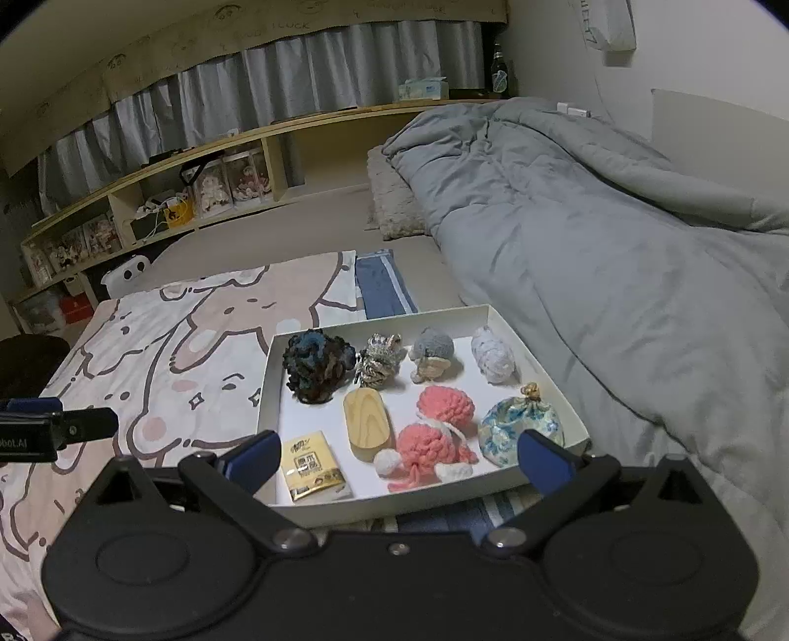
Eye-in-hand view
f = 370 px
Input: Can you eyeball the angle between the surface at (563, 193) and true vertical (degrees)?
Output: 84
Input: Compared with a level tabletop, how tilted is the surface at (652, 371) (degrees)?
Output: 42
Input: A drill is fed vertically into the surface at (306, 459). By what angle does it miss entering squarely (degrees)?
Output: 3
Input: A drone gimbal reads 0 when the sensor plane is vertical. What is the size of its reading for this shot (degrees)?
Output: 34
